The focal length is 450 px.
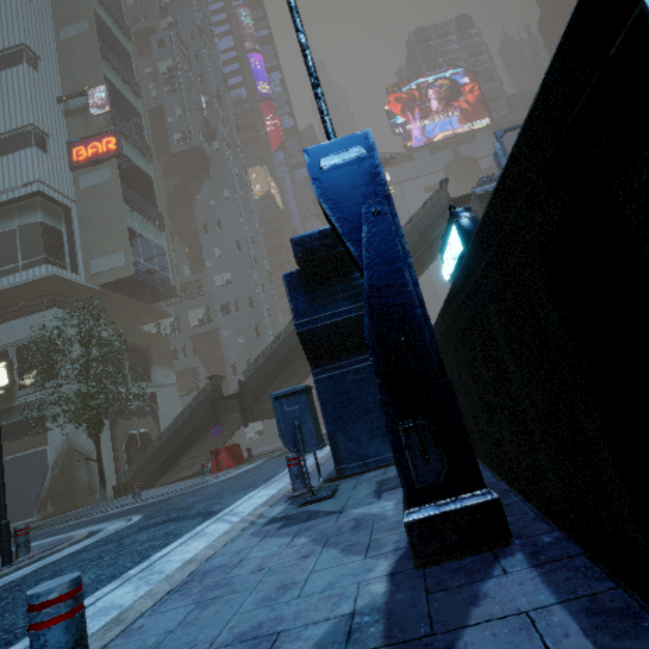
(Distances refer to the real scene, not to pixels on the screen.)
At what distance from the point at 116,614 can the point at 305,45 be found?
497cm

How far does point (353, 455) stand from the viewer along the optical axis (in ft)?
24.2

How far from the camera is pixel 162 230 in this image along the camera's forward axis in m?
34.1

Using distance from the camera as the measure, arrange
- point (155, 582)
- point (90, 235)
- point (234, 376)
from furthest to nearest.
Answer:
point (234, 376) → point (90, 235) → point (155, 582)

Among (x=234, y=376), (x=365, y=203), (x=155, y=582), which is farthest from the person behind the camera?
(x=234, y=376)

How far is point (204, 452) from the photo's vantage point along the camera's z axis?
79.5ft

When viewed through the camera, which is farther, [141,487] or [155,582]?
[141,487]

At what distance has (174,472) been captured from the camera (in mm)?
22362

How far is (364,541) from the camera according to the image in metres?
3.73

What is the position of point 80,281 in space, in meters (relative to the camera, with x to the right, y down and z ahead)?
(-13.96, -2.60, 26.54)

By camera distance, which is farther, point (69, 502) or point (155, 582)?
point (69, 502)

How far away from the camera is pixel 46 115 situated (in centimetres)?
2839

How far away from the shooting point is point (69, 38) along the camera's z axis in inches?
1232

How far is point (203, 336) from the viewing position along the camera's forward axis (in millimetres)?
46734

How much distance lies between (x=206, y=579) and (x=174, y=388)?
32813 mm

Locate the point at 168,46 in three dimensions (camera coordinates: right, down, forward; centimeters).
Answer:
(-1680, -3020, 4736)

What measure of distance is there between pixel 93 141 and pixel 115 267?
8974 mm

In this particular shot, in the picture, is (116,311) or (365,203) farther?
(116,311)

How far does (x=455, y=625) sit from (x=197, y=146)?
48920 millimetres

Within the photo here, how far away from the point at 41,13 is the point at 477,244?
132 feet

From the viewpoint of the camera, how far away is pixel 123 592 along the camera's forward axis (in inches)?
175

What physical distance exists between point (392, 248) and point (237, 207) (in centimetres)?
4579

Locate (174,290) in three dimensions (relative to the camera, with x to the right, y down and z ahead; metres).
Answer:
(-10.77, -2.64, 32.93)
